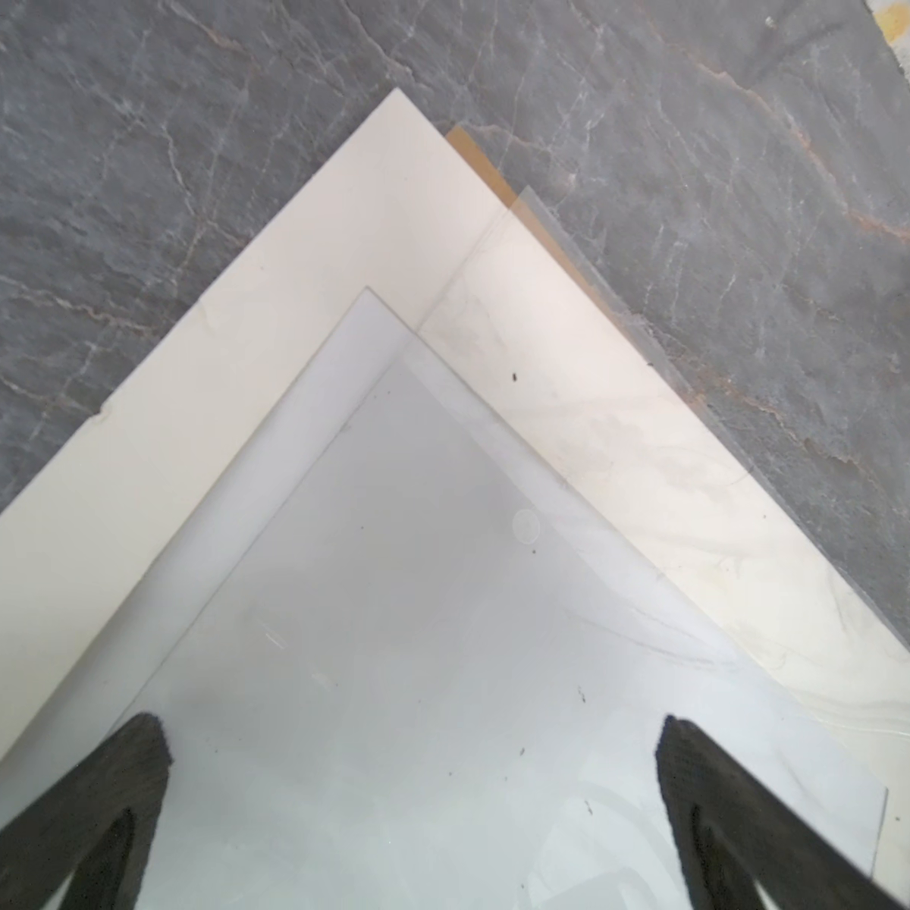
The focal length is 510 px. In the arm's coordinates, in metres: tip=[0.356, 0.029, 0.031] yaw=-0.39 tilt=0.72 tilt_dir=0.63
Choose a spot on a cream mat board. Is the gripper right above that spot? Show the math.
Cream mat board: pixel (135, 487)
Going straight down, the gripper lands at: (357, 701)
Gap right in the picture ≈ -0.048 m
Gap up in the picture ≈ 0.044 m
Picture right, in the arm's axes = (cos(yaw), sin(yaw)) = (cos(-0.39), sin(-0.39)) = (0.925, -0.380)
Picture up, in the arm's axes = (-sin(yaw), cos(yaw)) = (0.380, 0.925)
Move = gap right * picture right + gap up * picture up = -0.048 * (0.925, -0.380) + 0.044 * (0.380, 0.925) = (-0.028, 0.059) m
Target = tip + move = (0.356, 0.029) + (-0.028, 0.059) = (0.328, 0.088) m
Length of the move = sqrt((-0.028)^2 + 0.059^2) = 0.065 m
Lined up (within 0.02 m)? 0.065 >= 0.02, so no
